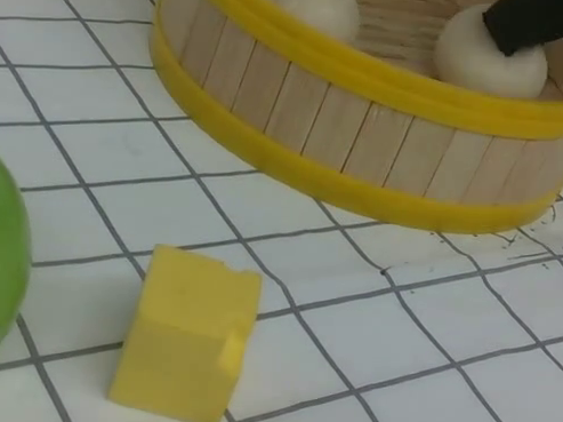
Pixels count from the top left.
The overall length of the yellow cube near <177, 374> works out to 5 cm.
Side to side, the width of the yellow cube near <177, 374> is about 3 cm.
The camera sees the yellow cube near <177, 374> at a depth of 30 cm.
